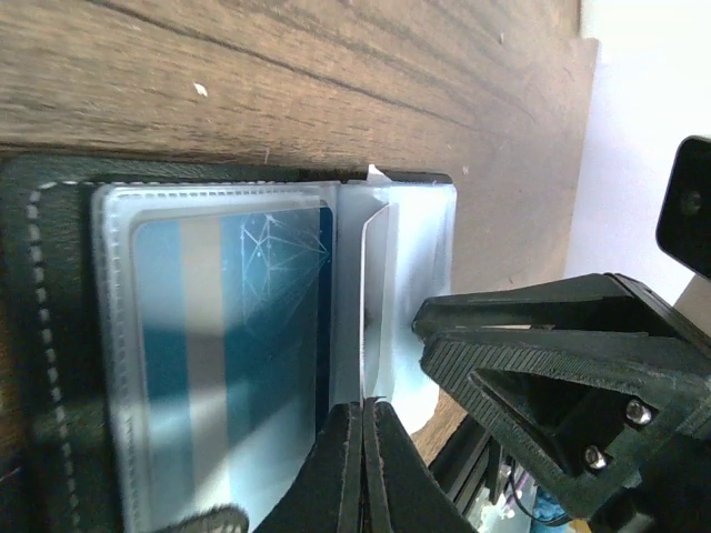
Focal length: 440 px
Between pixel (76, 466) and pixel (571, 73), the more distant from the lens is pixel (571, 73).
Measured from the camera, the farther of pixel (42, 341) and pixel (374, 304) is pixel (374, 304).
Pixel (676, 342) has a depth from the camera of 13.1 cm.
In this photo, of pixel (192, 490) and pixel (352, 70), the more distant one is pixel (352, 70).
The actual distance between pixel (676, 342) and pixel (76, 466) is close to 15.4 cm.
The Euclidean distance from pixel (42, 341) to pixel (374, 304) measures 8.6 cm.
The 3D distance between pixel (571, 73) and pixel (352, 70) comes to 39.6 cm.
